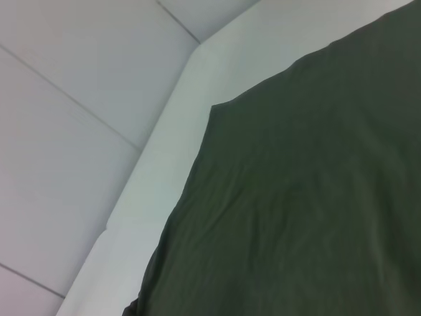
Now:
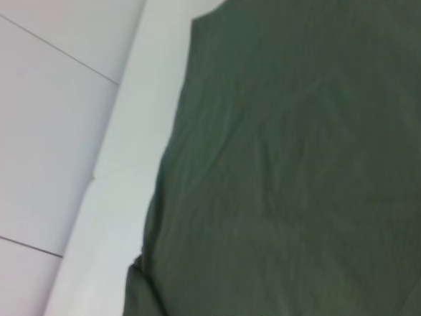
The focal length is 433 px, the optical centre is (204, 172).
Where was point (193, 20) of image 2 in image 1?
[213, 107]
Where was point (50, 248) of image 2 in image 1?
[55, 288]
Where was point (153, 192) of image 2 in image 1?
[158, 245]
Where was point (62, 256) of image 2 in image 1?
[64, 296]
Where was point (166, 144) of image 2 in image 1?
[175, 206]
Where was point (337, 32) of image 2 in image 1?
[324, 134]
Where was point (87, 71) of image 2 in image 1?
[117, 134]
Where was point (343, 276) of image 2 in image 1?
out of view
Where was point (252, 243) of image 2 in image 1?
[234, 297]
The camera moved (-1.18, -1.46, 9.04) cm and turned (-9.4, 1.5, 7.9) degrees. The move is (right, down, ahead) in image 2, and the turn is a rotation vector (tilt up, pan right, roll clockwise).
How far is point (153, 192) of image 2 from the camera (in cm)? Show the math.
In image 1: (158, 245)
Lens distortion: small
Without the rotation = (158, 245) rotated by (9.4, -1.5, -7.9) degrees = (153, 180)
Parallax in y = 180 - 192 = -12 px
Pixels from centre = 180 - 172 = 8 px
Depth = (focal length * move down - pixels from centre * move ahead) / parallax = (433 * (-1.46) - 8 * 9.04) / (-12) = (-632.18 - 72.32) / (-12) = -704.5 / (-12) = 58.7 cm
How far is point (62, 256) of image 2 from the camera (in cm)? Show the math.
In image 1: (64, 296)
Lens distortion: small
Without the rotation = (64, 296) rotated by (9.4, -1.5, -7.9) degrees = (70, 241)
Parallax in y = 241 - 256 = -15 px
Pixels from centre = 241 - 172 = 69 px
Depth = (focal length * move down - pixels from centre * move ahead) / parallax = (433 * (-1.46) - 69 * 9.04) / (-15) = (-632.18 - 623.76) / (-15) = -1255.94 / (-15) = 83.7 cm
